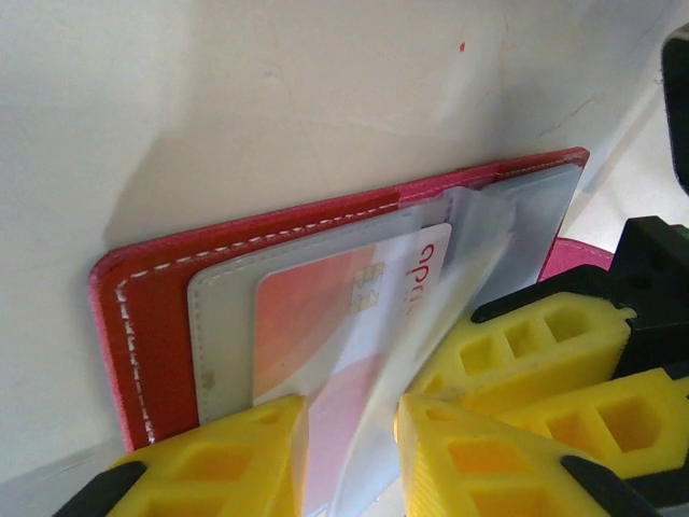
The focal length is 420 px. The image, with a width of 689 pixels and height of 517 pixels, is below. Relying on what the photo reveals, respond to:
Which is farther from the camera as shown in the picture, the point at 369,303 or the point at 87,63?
the point at 369,303

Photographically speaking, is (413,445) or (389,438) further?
(389,438)

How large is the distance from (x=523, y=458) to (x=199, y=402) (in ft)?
0.179

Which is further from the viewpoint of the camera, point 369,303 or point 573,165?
point 573,165

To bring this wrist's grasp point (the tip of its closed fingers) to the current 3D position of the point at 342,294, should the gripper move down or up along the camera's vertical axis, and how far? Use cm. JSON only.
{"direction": "up", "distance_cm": 2.7}

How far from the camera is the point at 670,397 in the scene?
0.285ft

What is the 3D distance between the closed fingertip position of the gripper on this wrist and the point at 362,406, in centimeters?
2.4

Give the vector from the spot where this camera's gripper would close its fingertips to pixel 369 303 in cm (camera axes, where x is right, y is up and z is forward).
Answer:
(0.4, 2.5, 0.3)

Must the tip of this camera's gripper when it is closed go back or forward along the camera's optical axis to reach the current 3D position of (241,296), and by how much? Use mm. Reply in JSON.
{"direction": "back", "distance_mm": 23}

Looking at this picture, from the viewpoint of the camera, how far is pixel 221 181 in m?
0.064

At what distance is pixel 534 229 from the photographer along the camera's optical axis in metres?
0.140

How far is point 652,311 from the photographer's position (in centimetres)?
10.5

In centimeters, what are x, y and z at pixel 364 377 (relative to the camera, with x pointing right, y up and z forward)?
(0.5, -3.1, 11.1)

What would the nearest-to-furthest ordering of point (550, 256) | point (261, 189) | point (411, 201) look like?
1. point (261, 189)
2. point (411, 201)
3. point (550, 256)

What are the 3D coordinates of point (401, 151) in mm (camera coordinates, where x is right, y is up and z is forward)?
(12, 22, 89)

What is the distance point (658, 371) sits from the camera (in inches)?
3.62

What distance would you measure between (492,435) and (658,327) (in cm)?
6.1

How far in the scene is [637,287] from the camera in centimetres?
11.7

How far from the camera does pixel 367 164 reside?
0.084m

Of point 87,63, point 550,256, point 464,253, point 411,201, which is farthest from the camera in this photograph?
point 550,256

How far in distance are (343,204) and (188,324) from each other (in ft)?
0.117

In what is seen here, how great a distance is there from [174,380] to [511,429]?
0.058 m

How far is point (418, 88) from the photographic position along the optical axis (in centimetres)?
8.4

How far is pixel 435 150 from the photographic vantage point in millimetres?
97

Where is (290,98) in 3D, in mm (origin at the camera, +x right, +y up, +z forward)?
(-8, 25, 65)

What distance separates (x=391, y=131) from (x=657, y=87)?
17.7 cm

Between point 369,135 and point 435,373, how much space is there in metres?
0.070
